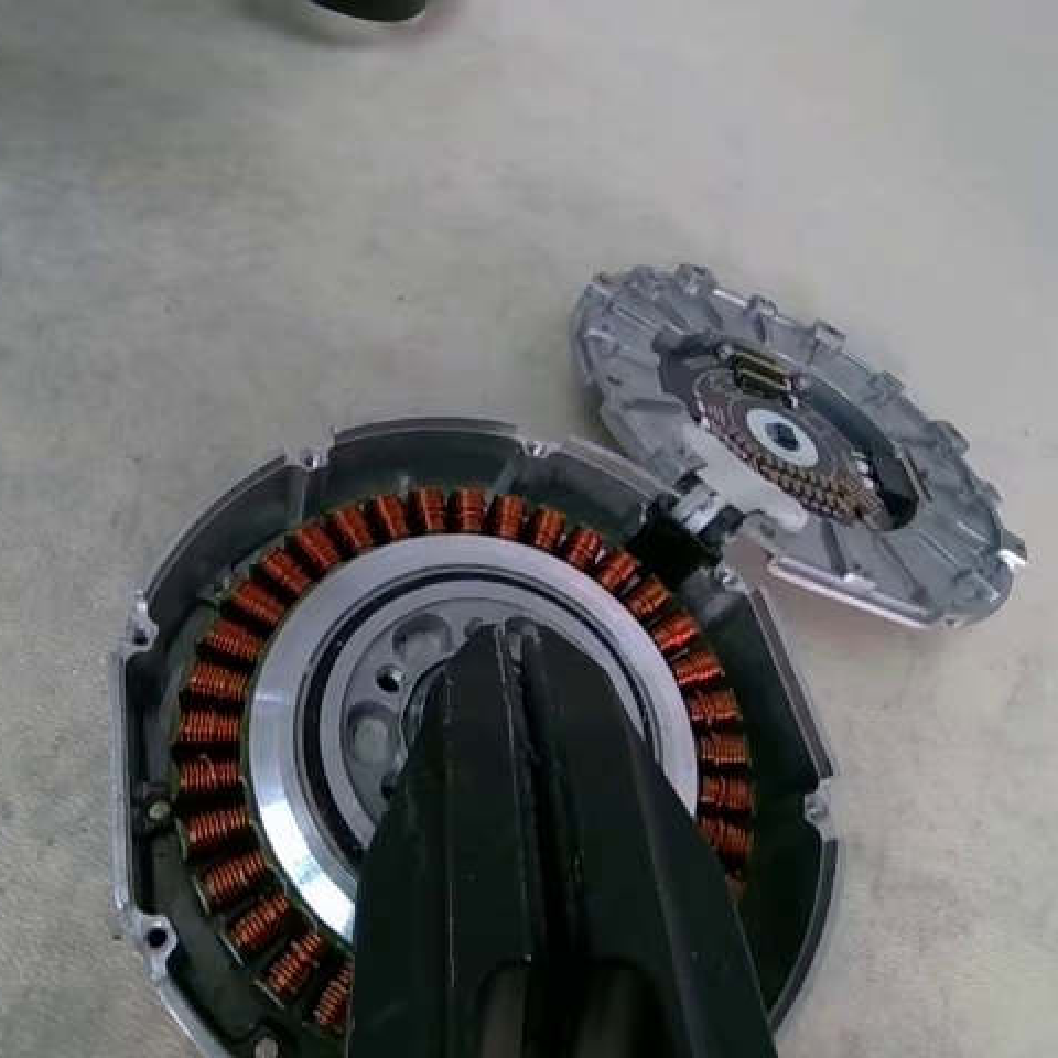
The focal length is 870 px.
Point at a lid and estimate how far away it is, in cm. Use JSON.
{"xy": [801, 446], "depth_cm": 16.6}
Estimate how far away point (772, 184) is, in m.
0.242
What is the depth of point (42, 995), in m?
0.107
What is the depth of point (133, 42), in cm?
21.4
